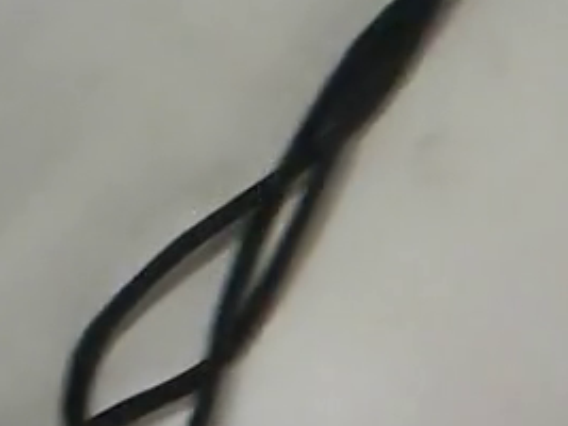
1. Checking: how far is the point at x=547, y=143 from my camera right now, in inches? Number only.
13.7
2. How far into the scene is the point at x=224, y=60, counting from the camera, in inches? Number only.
14.6
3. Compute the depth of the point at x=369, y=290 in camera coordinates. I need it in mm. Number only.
327
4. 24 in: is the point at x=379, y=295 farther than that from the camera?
Nope
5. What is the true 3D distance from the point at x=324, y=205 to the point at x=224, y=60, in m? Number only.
0.067
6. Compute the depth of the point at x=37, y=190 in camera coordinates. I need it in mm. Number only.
347
